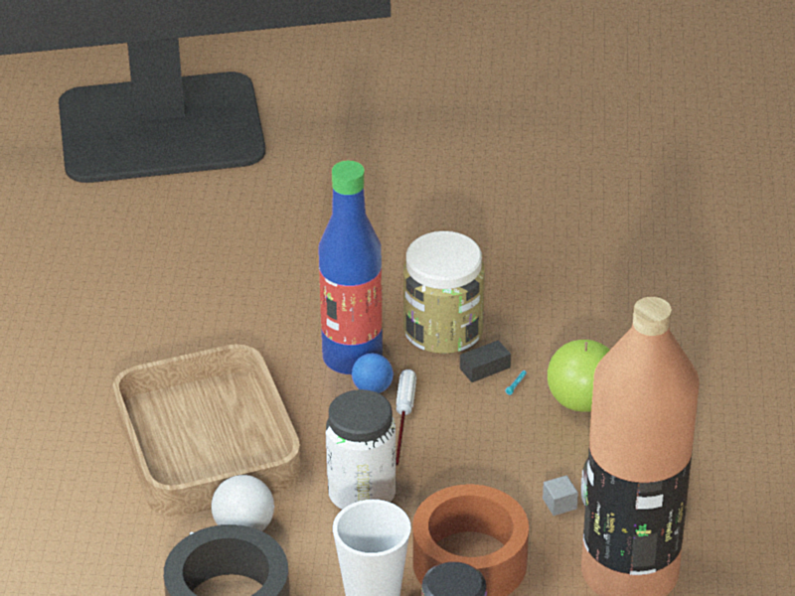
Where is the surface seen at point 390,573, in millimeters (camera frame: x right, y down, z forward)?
(-6, 239, 2051)

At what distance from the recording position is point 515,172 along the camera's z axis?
257.4 centimetres

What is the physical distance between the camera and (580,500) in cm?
220.0

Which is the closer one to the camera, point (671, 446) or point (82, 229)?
point (671, 446)

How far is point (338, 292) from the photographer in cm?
226.3

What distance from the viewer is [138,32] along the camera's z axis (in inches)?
100.07

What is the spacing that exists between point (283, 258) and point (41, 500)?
408 mm

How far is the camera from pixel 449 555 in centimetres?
208.3

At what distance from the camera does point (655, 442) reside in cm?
197.0

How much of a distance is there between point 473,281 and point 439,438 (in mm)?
160

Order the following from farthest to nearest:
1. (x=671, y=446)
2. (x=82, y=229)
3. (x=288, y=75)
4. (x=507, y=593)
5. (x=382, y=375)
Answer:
(x=288, y=75)
(x=82, y=229)
(x=382, y=375)
(x=507, y=593)
(x=671, y=446)

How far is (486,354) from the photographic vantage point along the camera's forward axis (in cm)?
232.5

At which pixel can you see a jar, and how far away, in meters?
(361, 448), 2.127 meters

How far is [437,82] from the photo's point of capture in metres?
2.70

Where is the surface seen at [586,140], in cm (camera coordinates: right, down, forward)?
(20.9, -17.4, 261.6)

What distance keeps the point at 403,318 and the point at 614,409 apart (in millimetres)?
442

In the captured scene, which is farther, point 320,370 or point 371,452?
point 320,370

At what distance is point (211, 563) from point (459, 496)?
23.1 centimetres

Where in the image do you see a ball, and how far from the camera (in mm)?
(372, 372), 2282 mm
